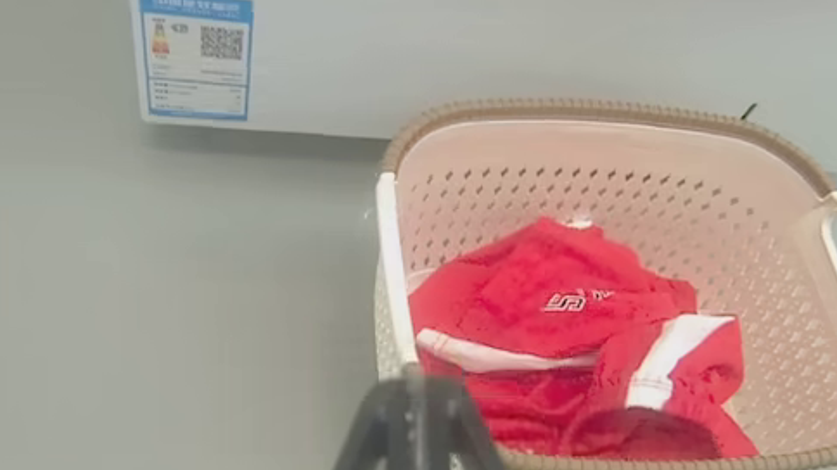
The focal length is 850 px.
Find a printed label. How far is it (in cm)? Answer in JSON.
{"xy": [192, 23], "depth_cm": 50.7}
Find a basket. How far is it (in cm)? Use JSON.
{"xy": [690, 184], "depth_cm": 56.2}
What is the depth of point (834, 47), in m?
0.574
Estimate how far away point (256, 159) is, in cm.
62.0
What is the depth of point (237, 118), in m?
0.583
